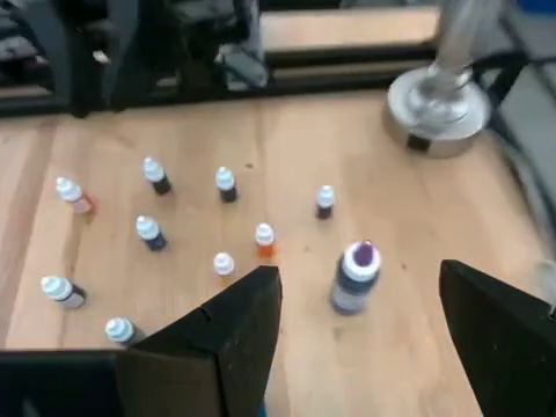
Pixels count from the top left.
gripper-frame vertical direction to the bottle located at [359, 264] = down
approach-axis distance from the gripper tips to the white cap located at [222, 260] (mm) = 195
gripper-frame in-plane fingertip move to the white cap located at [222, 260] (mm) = left 100, then down 101
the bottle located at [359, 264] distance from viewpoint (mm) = 282
